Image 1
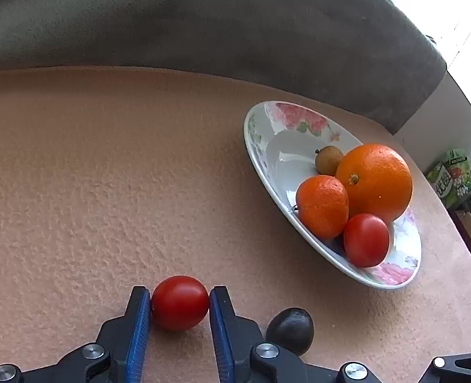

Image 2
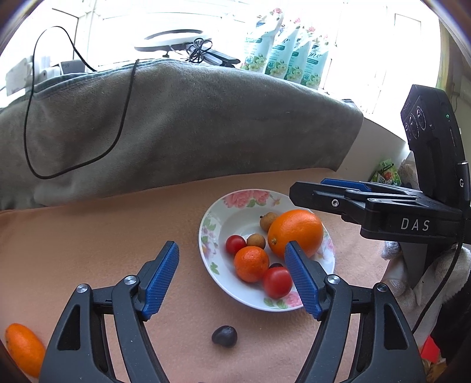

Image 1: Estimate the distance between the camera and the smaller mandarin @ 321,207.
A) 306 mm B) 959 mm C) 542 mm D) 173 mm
D)
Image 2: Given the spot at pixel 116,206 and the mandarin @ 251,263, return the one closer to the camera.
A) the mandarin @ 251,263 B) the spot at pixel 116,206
A)
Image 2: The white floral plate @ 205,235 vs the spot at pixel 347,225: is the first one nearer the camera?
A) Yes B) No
A)
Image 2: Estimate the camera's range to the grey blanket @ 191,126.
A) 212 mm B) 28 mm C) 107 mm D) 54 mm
A)
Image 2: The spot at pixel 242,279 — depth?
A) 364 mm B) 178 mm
B)
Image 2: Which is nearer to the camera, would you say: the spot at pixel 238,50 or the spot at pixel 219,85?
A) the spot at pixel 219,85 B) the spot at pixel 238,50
A)
